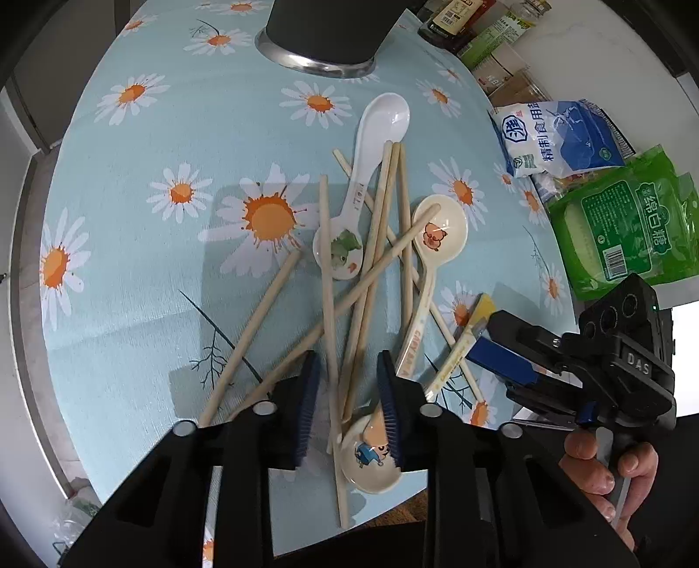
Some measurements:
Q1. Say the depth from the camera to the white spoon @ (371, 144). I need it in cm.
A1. About 15.8 cm.

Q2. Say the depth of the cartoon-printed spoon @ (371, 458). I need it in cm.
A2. About 12.3 cm.

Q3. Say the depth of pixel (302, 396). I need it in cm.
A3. About 8.9 cm.

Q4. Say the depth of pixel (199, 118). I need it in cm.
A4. About 12.5 cm.

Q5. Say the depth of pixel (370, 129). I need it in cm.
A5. About 15.7 cm.

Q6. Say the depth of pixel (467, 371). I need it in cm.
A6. About 16.2 cm.

